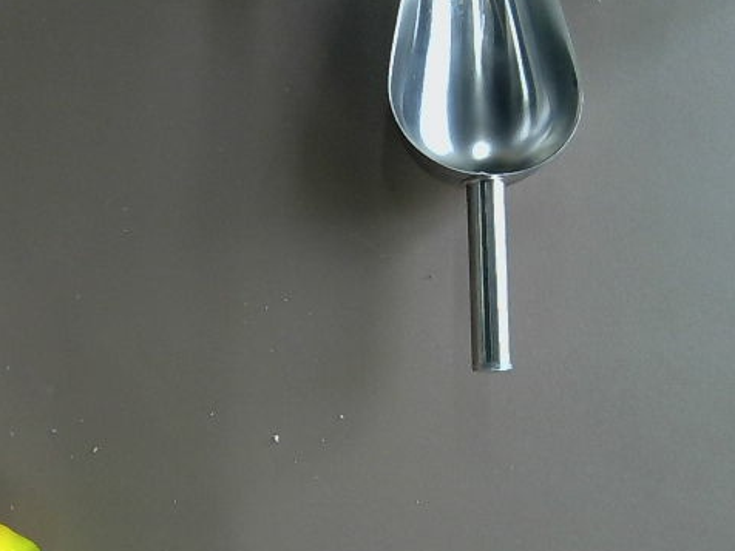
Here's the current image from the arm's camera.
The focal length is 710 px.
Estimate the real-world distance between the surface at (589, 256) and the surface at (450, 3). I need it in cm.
15.6 centimeters

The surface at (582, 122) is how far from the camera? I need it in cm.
40.8 centimeters

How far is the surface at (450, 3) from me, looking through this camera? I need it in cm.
38.8 centimeters

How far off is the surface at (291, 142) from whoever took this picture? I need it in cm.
39.5 centimeters

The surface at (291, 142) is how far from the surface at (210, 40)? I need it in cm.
7.2 centimeters

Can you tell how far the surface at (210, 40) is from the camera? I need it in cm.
39.6 centimeters

